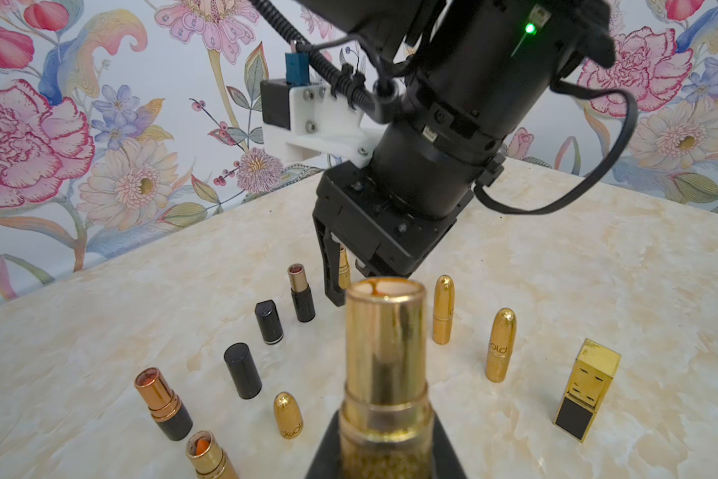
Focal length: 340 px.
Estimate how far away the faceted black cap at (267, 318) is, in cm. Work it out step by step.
True span: about 4.5 cm
Opposite edges: (263, 301), (275, 344)
Span in pixels = sqrt((275 - 263)^2 + (344 - 301)^2) = 45 px
Distance = focal length * true span / span in pixels = 340 * 4.5 / 45 = 34.0 cm
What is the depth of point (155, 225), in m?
0.545
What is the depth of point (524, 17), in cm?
12.3
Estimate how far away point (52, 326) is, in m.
0.384
